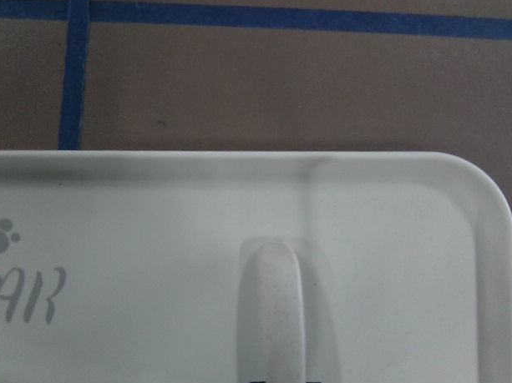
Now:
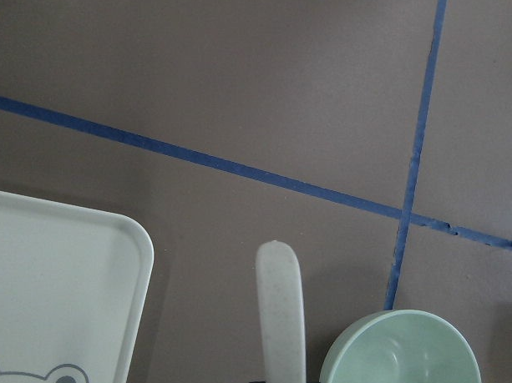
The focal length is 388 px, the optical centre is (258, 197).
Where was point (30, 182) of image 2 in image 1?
[254, 134]
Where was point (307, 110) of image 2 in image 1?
out of view
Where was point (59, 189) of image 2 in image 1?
[302, 136]
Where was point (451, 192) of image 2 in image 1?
out of view
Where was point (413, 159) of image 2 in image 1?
out of view
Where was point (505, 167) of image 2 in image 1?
out of view
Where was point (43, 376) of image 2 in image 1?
out of view
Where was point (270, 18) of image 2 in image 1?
out of view
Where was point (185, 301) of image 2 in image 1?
out of view
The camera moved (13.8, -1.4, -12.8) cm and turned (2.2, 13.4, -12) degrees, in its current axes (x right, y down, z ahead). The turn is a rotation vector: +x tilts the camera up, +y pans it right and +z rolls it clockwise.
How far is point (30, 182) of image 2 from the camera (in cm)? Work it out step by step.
Match in image 1: (254, 134)
Lens distortion: small
With the camera's turn undone = (254, 134) rotated by (-2.2, -13.4, 12) degrees = (174, 139)
Parallax in x = 174 − 30 = 144 px
Pixels from centre = 174 − 258 = -84 px
Depth = (focal length × move right − pixels from centre × move ahead) ÷ parallax = (388 × 13.8 − (-84) × (-12.8)) ÷ 144 = (5354.4 − 1075.2) ÷ 144 = 4279.2 ÷ 144 = 29.7 cm
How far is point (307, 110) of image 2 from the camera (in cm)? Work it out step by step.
Match in image 1: out of view, so can't triangulate
Estimated depth ≈ 35.4 cm
